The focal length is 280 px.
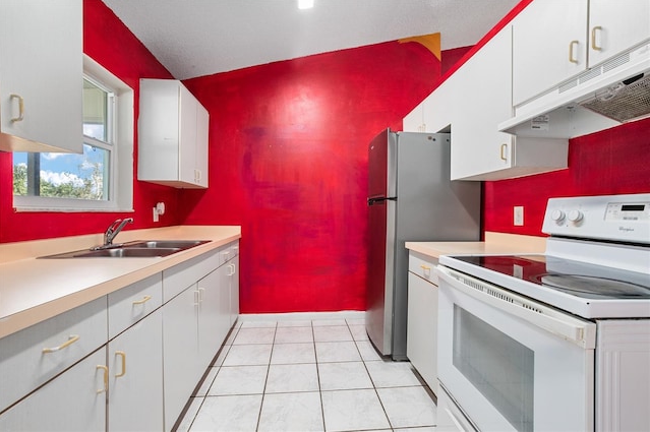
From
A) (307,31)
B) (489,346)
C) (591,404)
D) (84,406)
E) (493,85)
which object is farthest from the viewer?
(307,31)

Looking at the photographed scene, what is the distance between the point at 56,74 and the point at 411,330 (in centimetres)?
229

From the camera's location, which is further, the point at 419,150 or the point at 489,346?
the point at 419,150

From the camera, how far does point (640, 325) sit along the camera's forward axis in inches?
24.3

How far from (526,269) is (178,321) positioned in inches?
61.5

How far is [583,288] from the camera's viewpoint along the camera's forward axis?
77 centimetres

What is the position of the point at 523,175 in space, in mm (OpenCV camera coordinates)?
(1205, -247, 1720)

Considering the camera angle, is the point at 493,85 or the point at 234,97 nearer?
the point at 493,85

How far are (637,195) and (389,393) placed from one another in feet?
5.21

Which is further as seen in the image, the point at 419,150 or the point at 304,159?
the point at 304,159

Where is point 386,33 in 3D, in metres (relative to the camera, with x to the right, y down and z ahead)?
(0.60, -1.81, 2.79)

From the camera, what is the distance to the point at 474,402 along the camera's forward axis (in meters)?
1.01

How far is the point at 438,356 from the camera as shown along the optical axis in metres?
1.32

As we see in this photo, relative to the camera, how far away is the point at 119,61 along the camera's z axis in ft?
6.55

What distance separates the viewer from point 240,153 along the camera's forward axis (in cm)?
292

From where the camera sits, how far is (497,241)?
192 centimetres

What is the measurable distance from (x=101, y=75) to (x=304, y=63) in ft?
5.86

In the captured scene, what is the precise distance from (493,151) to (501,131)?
0.21 m

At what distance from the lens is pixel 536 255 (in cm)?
138

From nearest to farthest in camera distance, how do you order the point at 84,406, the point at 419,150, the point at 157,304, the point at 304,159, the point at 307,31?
the point at 84,406 < the point at 157,304 < the point at 419,150 < the point at 307,31 < the point at 304,159

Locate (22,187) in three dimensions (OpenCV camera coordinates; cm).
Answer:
(-144, -14, 135)

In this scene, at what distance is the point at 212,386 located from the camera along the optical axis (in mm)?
1827

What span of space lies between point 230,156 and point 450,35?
8.74ft
